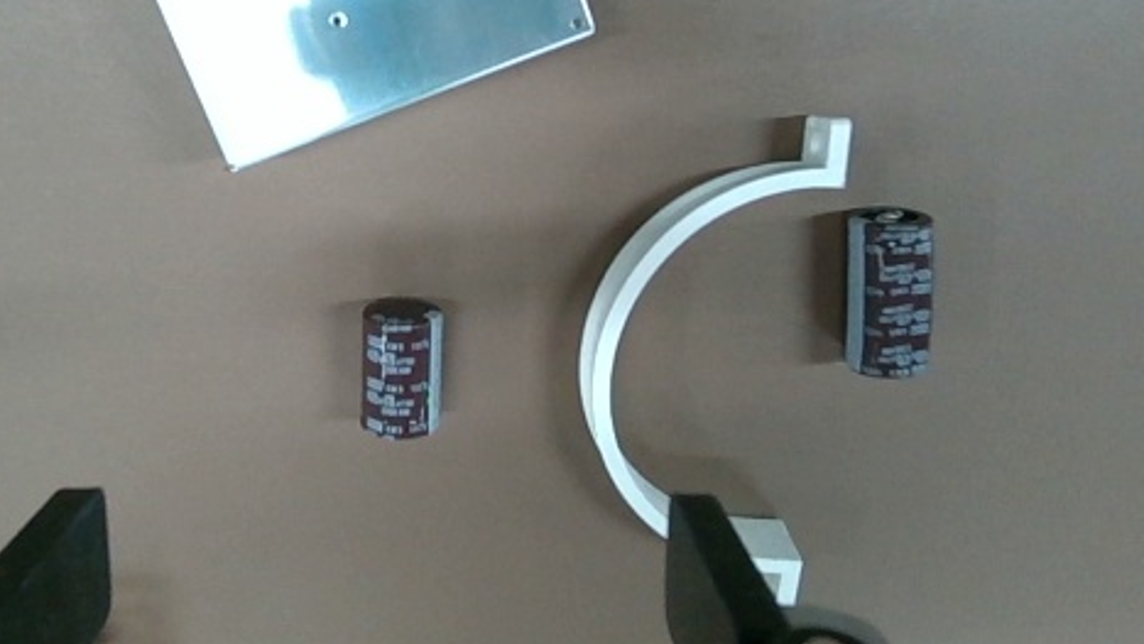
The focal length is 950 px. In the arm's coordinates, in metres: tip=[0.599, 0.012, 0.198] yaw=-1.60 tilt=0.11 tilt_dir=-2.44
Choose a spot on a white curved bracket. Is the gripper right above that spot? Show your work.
White curved bracket: at (679, 219)
Going straight down, the gripper lands at: (379, 258)
Offset right in the image: about 0.111 m
Offset up in the image: about 0.016 m
Image right, in the arm's axes = (cos(yaw), sin(yaw)) = (cos(-1.60), sin(-1.60)) = (-0.029, -1.000)
Image up, in the arm's axes = (-sin(yaw), cos(yaw)) = (1.000, -0.029)
Move = offset right * image right + offset up * image up = 0.111 * (-0.029, -1.000) + 0.016 * (1.000, -0.029) = (0.013, -0.111) m
Target = tip + move = (0.599, 0.012) + (0.013, -0.111) = (0.612, -0.099) m
Distance to move = sqrt(0.013^2 + (-0.111)^2) = 0.112 m
Lined up (within 0.02 m)? 0.112 >= 0.02, so no
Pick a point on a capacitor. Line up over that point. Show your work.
Capacitor: at (888, 238)
Going straight down, the gripper lands at: (379, 258)
Offset right in the image: about 0.188 m
Offset up in the image: about 0.006 m
Image right, in the arm's axes = (cos(yaw), sin(yaw)) = (cos(-1.60), sin(-1.60)) = (-0.029, -1.000)
Image up, in the arm's axes = (-sin(yaw), cos(yaw)) = (1.000, -0.029)
Move = offset right * image right + offset up * image up = 0.188 * (-0.029, -1.000) + 0.006 * (1.000, -0.029) = (0.001, -0.188) m
Target = tip + move = (0.599, 0.012) + (0.001, -0.188) = (0.600, -0.176) m
Distance to move = sqrt(0.001^2 + (-0.188)^2) = 0.188 m
Lined up already (within 0.02 m)? 0.188 >= 0.02, so no
